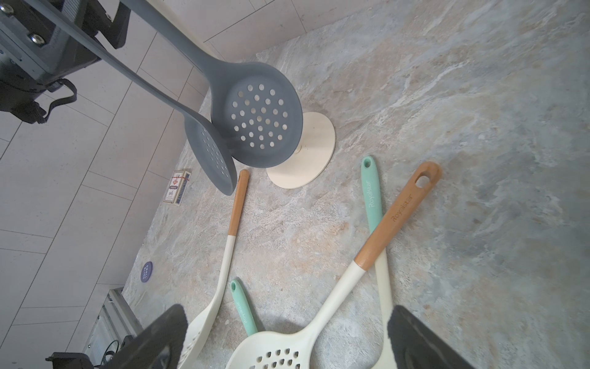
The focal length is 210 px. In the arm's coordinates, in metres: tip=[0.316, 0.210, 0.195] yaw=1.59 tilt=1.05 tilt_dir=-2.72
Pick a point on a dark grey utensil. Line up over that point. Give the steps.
Dark grey utensil: at (206, 140)
Spot straight below the gripper: (379, 310)
Offset right in the image ~ -0.117 m
Offset up in the image ~ 0.155 m
Image right, in the arm's axes = (cos(yaw), sin(yaw)) = (cos(1.59), sin(1.59)) = (-0.019, 1.000)
Image up, in the arm's axes = (-sin(yaw), cos(yaw)) = (-1.000, -0.019)
Move = offset right * image right + offset up * image up = -0.117 * (-0.019, 1.000) + 0.155 * (-1.000, -0.019) = (-0.153, -0.120) m
Goal = tip + move = (0.316, 0.210) + (-0.153, -0.120) = (0.163, 0.090) m
Distance to move = sqrt((-0.153)**2 + (-0.120)**2) = 0.194 m
Already lined up (within 0.02 m)? 0.194 >= 0.02, so no
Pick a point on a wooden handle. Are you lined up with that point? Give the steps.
Wooden handle: at (412, 194)
Spot straight below the gripper: (379, 310)
Offset right in the image ~ 0.061 m
Offset up in the image ~ 0.101 m
Image right, in the arm's axes = (cos(yaw), sin(yaw)) = (cos(1.59), sin(1.59)) = (-0.019, 1.000)
Image up, in the arm's axes = (-sin(yaw), cos(yaw)) = (-1.000, -0.019)
Move = offset right * image right + offset up * image up = 0.061 * (-0.019, 1.000) + 0.101 * (-1.000, -0.019) = (-0.102, 0.059) m
Goal = tip + move = (0.316, 0.210) + (-0.102, 0.059) = (0.214, 0.269) m
Distance to move = sqrt((-0.102)**2 + 0.059**2) = 0.118 m
Lined up (within 0.02 m)? 0.118 >= 0.02, so no
